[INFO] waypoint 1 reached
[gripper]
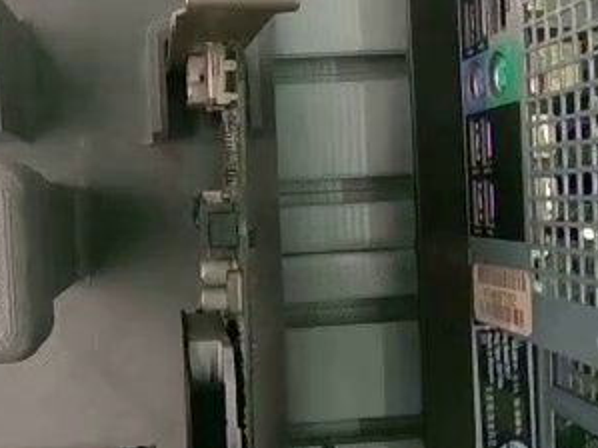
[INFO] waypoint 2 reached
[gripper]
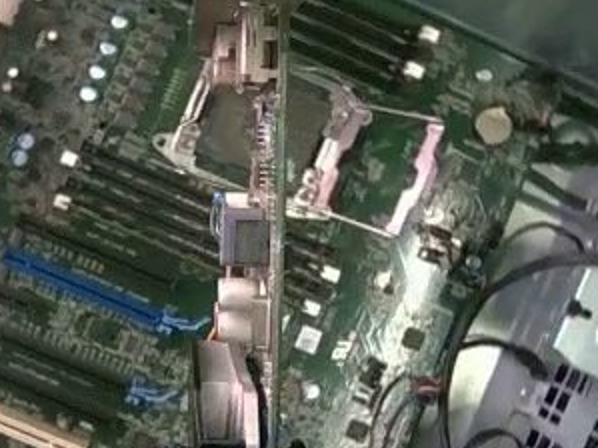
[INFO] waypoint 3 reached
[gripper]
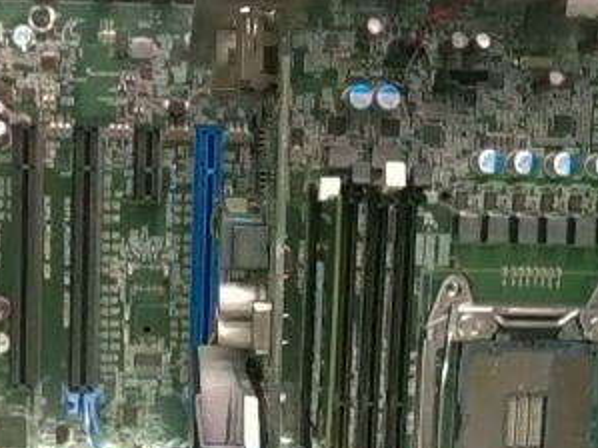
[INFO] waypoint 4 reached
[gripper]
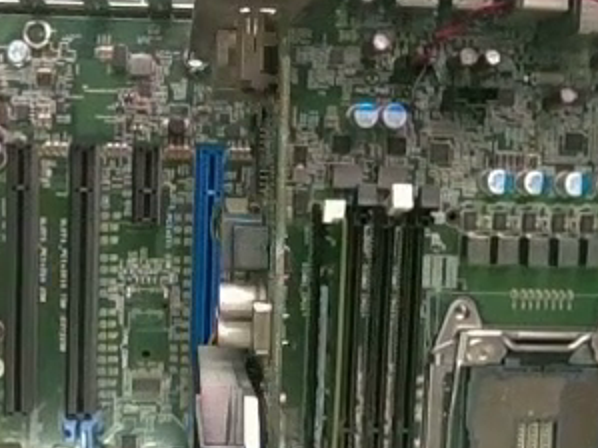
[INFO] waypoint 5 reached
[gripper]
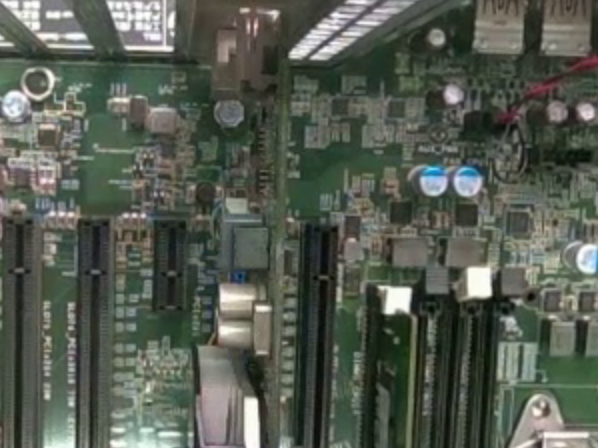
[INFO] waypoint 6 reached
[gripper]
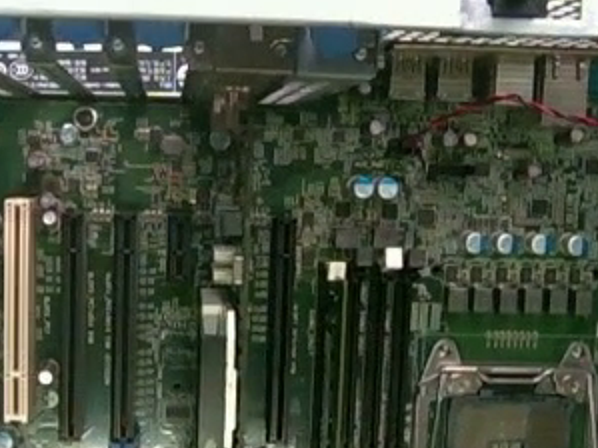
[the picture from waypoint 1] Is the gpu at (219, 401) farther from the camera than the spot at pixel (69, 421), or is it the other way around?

spot at pixel (69, 421)

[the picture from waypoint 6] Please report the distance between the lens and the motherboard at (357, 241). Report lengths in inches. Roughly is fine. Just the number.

12

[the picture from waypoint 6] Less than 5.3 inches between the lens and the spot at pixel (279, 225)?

Nope

